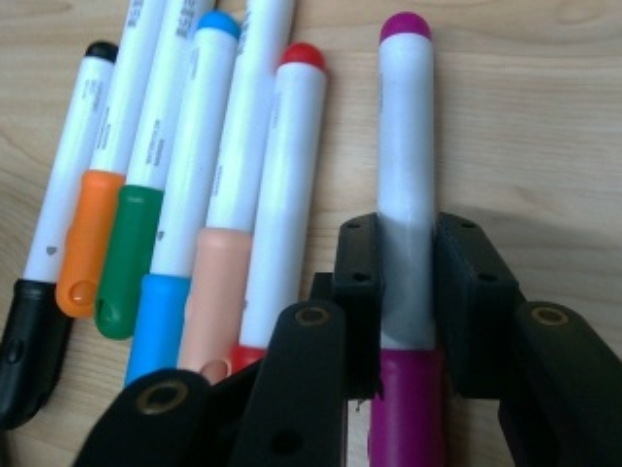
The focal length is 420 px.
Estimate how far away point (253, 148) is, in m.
0.12
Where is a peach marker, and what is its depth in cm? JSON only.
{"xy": [236, 166], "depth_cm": 12.3}
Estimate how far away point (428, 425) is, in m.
0.08
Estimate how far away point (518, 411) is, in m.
0.07
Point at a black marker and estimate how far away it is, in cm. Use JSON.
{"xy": [57, 234], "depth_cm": 14.0}
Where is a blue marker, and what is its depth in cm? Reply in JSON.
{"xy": [181, 195], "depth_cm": 12.7}
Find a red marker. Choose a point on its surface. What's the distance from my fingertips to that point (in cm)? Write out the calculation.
Where the fingertips would meet: pixel (398, 257), depth ≈ 11.2 cm
Red marker: pixel (284, 183), depth ≈ 11.9 cm
Forward = object depth − fingertip depth = 11.9 − 11.2 = 0.7 cm
Right of the fingertips ≈ -3.1 cm
Down from the fingertips ≈ -2.0 cm
Total distance = √(forward² + right² + down²) = √(0.7² + (-3.1)² + (-2.0)²) = 3.8 cm
